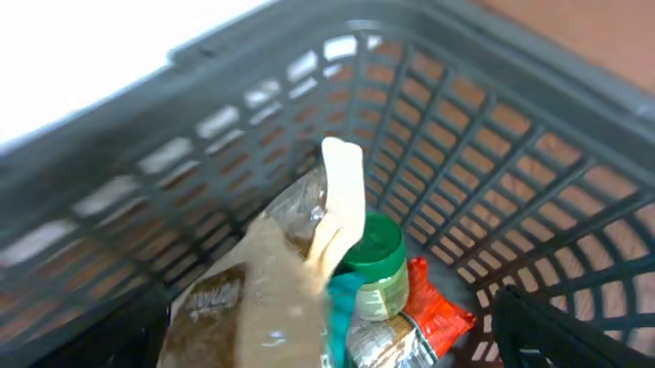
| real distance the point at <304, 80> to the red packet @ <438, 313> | 25.0 centimetres |
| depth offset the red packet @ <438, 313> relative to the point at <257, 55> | 12.6 centimetres |
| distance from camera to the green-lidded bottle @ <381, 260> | 27.6 centimetres |
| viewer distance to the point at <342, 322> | 21.4 centimetres |
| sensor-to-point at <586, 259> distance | 22.9 centimetres |
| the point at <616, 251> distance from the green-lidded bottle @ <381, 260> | 15.7 centimetres |
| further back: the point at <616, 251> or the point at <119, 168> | the point at <616, 251> |
